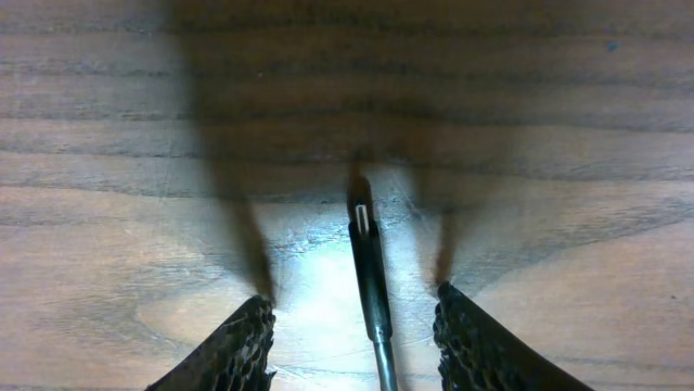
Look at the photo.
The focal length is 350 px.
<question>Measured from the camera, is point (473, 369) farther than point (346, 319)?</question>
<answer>Nope</answer>
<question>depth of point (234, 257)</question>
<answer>Roughly 9.2 cm</answer>
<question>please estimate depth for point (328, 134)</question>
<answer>Roughly 7.4 cm</answer>
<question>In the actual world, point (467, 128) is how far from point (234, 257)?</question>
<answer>Roughly 6.5 cm</answer>
